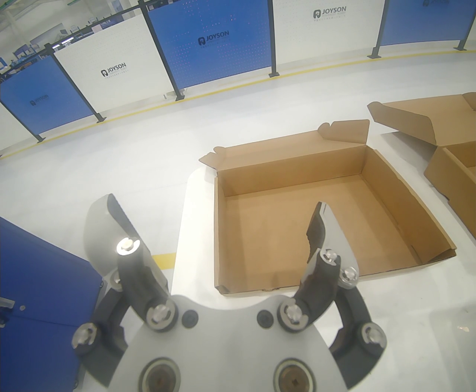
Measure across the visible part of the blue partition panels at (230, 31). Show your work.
Actual size: about 151.8 cm
Edge pixels: (162, 49), (268, 22)
Size in pixels = sqrt((268 - 162)^2 + (49 - 22)^2) = 109 px
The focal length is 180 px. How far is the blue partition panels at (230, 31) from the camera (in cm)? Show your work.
Distance = focal length * actual size / size in pixels = 180 * 151.8 / 109 = 250.7 cm
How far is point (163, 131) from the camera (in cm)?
240.8
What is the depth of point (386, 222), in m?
0.301
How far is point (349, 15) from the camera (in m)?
2.127
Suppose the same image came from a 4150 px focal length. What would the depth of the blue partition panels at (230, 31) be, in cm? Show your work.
Distance = focal length * actual size / size in pixels = 4150 * 151.8 / 109 = 5779.5 cm
